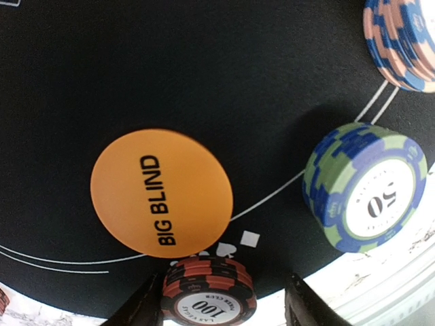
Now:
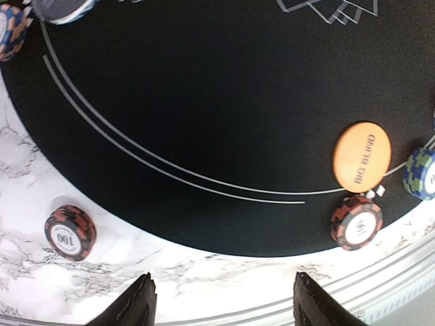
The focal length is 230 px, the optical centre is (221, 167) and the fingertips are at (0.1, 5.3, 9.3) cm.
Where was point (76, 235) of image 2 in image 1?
out of view
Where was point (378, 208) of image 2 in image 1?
[227, 283]
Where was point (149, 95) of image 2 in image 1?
out of view
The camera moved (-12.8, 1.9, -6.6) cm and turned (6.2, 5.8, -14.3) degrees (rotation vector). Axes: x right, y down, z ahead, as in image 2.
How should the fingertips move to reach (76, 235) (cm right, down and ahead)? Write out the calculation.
In image 1: out of view, so can't triangulate
Depth by eye ≈ 13.1 cm
Right of the camera ≈ -10.0 cm
Down from the camera ≈ 4.7 cm
From the fingertips = (right, down, depth) - fingertips = (-10.0, 4.7, 13.1) - (0.1, 5.3, 9.3) = (-10.1, -0.6, 3.8) cm
Between the fingers? no
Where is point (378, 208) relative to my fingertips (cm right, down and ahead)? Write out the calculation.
In image 1: (227, 283)
Lens distortion: too large to triangulate
Depth by eye ≈ 13.6 cm
Right of the camera ≈ 11.2 cm
Down from the camera ≈ 2.9 cm
From the fingertips = (right, down, depth) - fingertips = (11.2, 2.9, 13.6) - (0.1, 5.3, 9.3) = (11.1, -2.4, 4.3) cm
Between the fingers? no
